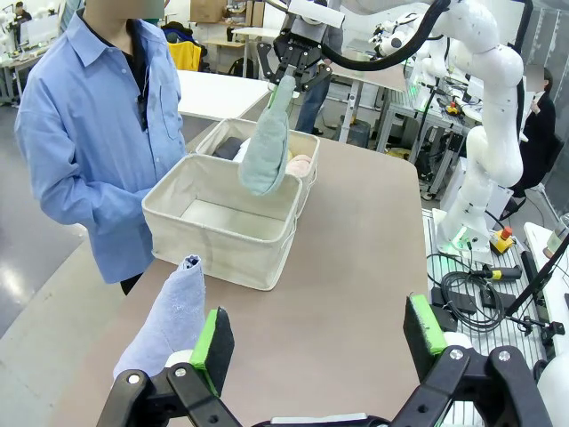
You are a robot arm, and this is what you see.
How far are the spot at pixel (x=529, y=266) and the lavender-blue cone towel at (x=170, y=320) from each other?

Looks like 1172 mm.

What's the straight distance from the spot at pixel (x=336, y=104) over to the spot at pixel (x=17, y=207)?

About 3467 mm, straight-line.

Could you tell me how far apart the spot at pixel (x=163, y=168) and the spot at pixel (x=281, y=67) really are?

About 451 mm apart.

